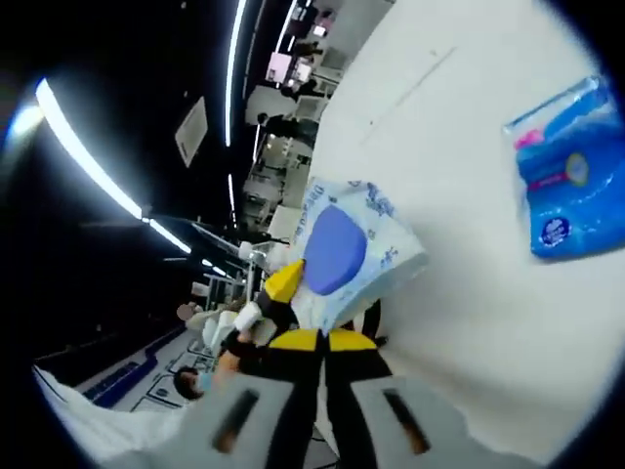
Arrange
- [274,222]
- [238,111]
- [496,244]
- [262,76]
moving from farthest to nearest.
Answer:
[238,111] > [262,76] > [274,222] > [496,244]

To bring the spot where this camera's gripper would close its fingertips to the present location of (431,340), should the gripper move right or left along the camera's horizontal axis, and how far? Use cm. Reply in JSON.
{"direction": "right", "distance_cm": 8.4}

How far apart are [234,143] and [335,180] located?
226.88 inches

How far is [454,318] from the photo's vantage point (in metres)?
0.130

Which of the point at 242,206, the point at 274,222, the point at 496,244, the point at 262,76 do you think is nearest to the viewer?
the point at 496,244

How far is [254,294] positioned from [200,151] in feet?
14.122

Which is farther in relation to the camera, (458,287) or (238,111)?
(238,111)

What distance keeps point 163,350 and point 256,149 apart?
5365 millimetres

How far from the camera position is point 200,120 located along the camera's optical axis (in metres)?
2.660

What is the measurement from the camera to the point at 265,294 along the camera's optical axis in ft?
0.637

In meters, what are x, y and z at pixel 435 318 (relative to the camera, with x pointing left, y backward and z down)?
(-0.099, -0.150, 0.071)

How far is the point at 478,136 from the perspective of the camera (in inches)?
5.13

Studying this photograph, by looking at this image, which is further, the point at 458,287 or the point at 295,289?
the point at 295,289

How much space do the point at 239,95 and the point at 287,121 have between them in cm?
251.1

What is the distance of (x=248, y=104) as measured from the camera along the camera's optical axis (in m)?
4.456

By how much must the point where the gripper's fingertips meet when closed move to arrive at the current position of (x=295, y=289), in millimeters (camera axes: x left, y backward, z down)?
(37, -70, -4)

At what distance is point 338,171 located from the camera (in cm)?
50.1

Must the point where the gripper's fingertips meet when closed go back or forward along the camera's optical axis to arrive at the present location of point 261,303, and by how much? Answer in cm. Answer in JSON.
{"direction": "forward", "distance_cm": 6.5}

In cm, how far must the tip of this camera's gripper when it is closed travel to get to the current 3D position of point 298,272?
8.1

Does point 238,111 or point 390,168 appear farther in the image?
point 238,111

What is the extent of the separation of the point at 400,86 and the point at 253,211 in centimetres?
605.0

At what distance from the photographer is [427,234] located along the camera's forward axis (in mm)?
184

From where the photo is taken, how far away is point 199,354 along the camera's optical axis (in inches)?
107.92

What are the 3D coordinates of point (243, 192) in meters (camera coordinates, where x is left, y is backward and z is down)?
(2.326, -5.685, -1.326)

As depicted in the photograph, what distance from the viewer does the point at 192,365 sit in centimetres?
223.5

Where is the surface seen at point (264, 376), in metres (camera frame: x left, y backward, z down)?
(0.022, -0.062, 0.053)

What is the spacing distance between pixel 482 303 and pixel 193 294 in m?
5.542
